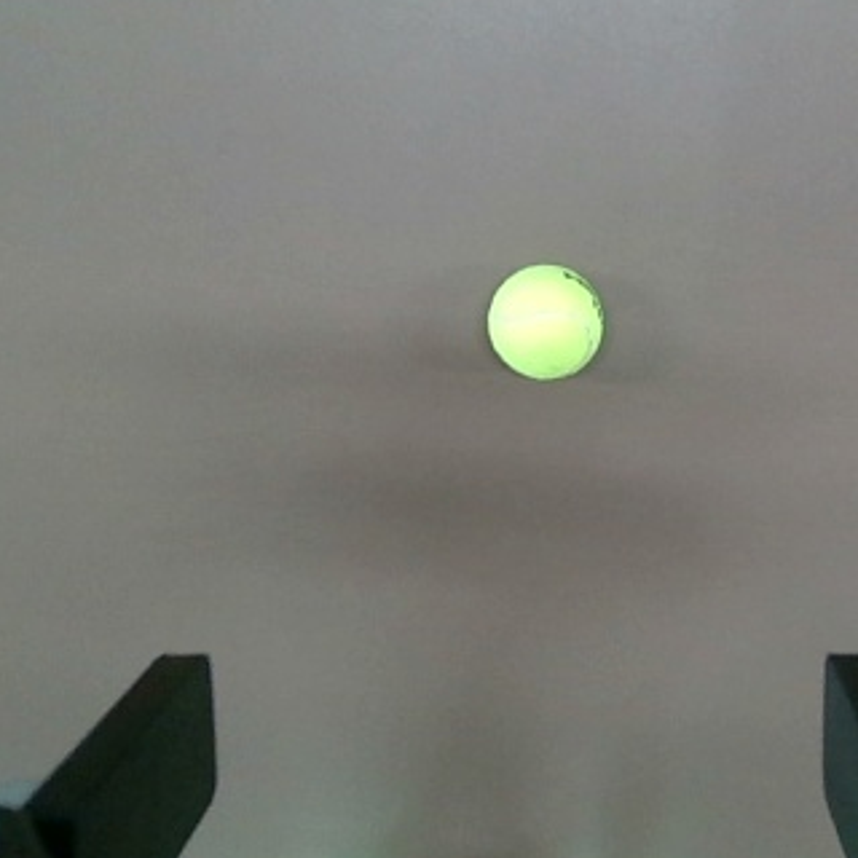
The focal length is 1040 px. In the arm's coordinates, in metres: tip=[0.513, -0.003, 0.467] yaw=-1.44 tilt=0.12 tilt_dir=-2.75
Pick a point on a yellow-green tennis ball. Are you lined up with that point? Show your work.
Yellow-green tennis ball: pixel (545, 312)
Going straight down, the gripper lands at: (546, 226)
Offset right in the picture ≈ -0.001 m
Offset up in the picture ≈ -0.041 m
Picture right, in the arm's axes = (cos(yaw), sin(yaw)) = (cos(-1.44), sin(-1.44)) = (0.130, -0.991)
Picture up, in the arm's axes = (-sin(yaw), cos(yaw)) = (0.991, 0.130)
Move = offset right × picture right + offset up × picture up = -0.001 × (0.130, -0.991) + (-0.041) × (0.991, 0.130) = (-0.041, -0.004) m
New position = tip + move = (0.513, -0.003) + (-0.041, -0.004) = (0.472, -0.007) m
Length of the move = √((-0.041)² + (-0.004)²) = 0.041 m
Lined up (within 0.02 m)? 0.041 ≥ 0.02, so no
